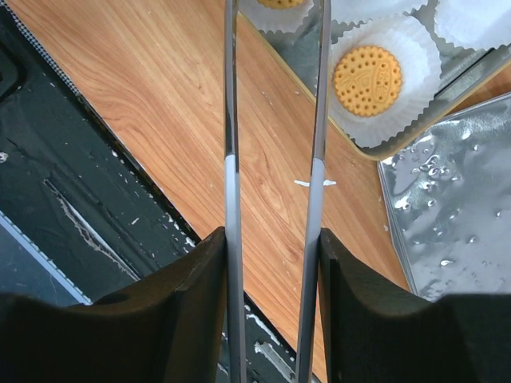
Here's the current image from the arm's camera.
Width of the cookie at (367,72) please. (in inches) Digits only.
1.9
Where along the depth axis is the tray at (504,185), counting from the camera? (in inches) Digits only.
10.9
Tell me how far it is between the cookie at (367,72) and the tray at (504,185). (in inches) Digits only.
5.8
